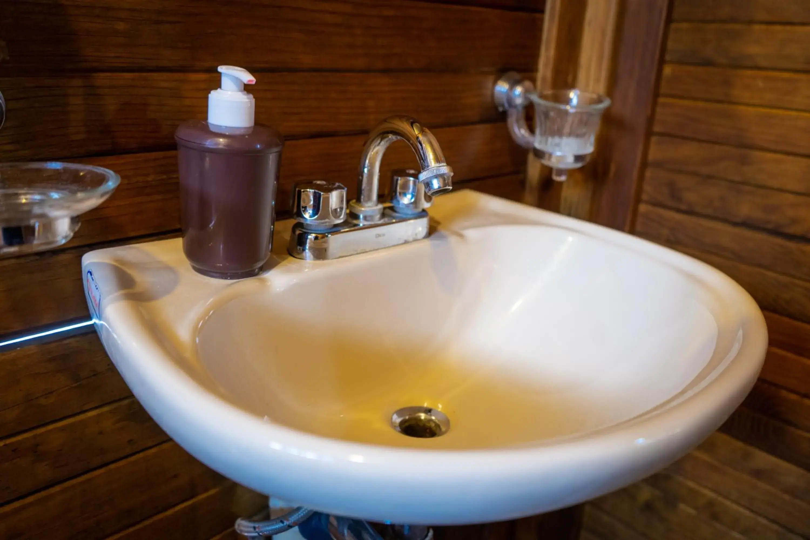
> Need the chrome drain cover at (420, 422)'s length. (in centimetres)
About 5.8cm.
> How wide is the brown soap dispenser at (228, 182), for grasping purposes? (in centimetres)
About 8.4cm.
> Does the pump nozzle at (232, 99) measure wider than 2cm across?
Yes.
> In this image, which is closer: the pump nozzle at (232, 99) or the chrome drain cover at (420, 422)?
The pump nozzle.
> How long is the brown soap dispenser at (228, 182) in reality? (in centimetres)
About 18.5cm.
